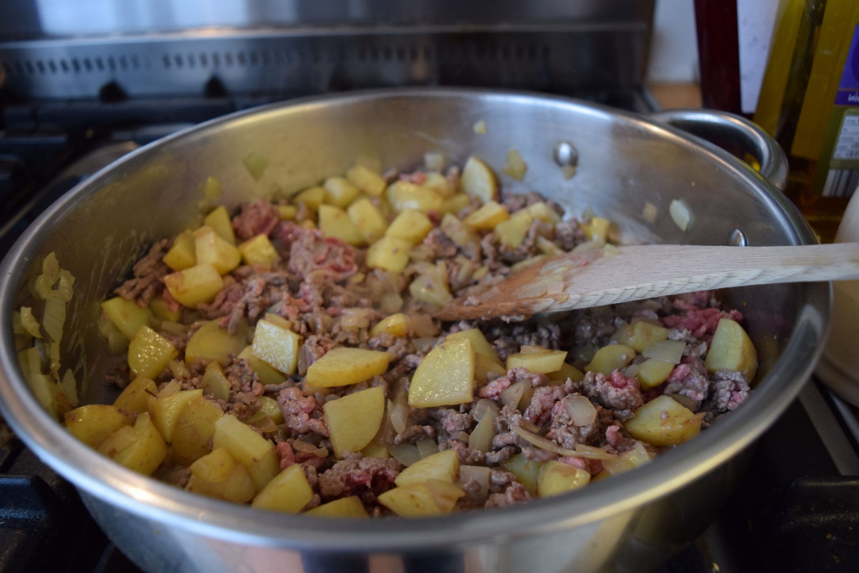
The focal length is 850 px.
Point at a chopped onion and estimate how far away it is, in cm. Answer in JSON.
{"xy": [545, 442], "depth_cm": 26.4}
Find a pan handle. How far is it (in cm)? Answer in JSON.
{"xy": [732, 136], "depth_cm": 32.1}
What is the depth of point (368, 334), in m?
0.329
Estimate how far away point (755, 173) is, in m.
0.293
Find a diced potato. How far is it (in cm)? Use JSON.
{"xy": [422, 499], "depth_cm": 24.2}
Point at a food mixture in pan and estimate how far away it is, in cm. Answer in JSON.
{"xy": [371, 360], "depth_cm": 30.3}
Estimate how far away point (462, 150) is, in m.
0.394
